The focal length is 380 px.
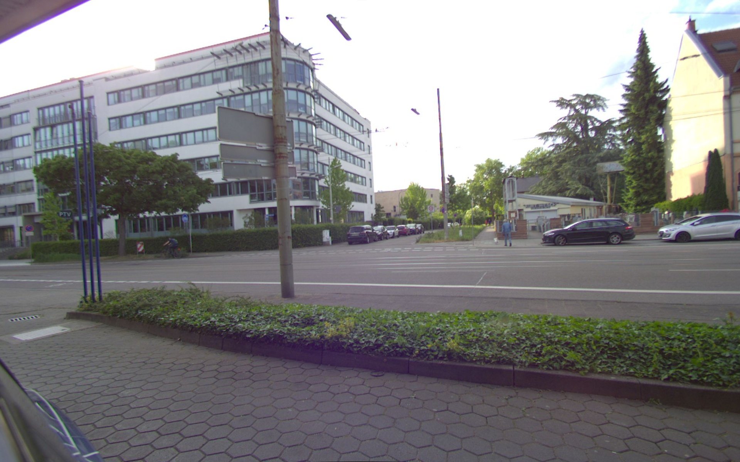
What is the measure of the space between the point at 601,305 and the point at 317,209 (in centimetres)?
4500

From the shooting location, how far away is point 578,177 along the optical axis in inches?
2977

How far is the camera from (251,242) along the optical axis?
1278 inches

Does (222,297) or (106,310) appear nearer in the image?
(106,310)

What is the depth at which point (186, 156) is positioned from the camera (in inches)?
1753

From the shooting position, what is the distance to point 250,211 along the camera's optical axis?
1687 inches

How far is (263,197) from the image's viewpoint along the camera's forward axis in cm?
4526

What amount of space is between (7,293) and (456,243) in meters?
25.1

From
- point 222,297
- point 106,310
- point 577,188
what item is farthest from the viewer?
point 577,188

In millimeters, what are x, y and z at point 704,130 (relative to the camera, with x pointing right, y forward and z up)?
(26011, 29410, 7382)

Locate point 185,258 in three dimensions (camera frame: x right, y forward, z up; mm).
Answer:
(-13886, 29807, -2181)

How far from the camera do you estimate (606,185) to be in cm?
6758

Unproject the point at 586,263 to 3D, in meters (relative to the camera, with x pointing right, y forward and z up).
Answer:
(7.69, 13.32, -1.14)

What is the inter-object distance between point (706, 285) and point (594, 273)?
8.49ft

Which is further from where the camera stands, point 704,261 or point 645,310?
point 704,261

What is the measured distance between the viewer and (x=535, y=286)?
32.5ft

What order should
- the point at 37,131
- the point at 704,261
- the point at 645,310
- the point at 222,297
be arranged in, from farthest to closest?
the point at 37,131 → the point at 704,261 → the point at 222,297 → the point at 645,310

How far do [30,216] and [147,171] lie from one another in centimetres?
3335

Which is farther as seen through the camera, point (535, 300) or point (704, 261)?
point (704, 261)

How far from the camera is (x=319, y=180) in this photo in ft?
150

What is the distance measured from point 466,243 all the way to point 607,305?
2168 cm

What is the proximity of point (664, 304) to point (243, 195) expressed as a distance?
40588 millimetres

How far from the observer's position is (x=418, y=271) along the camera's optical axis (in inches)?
545
